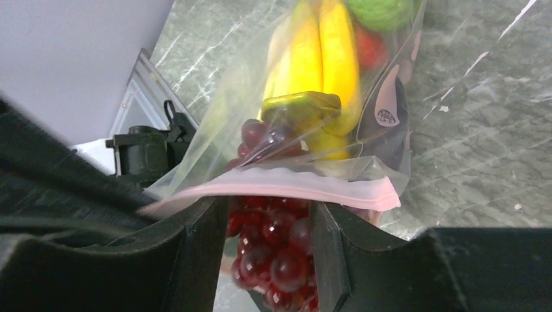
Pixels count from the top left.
[request] What about the zipper at (x=280, y=188), within 4 inches of the jaw tips? Answer in JSON.
[reply] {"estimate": true}
